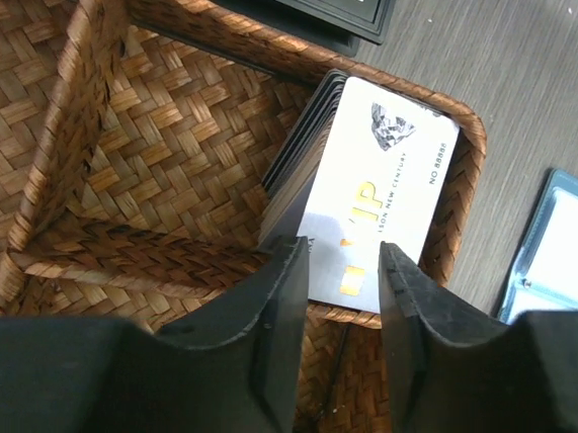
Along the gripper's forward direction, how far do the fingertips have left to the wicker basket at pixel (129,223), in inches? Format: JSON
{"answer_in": 1.6}
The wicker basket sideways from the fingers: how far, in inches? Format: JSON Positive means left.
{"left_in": 4.0}
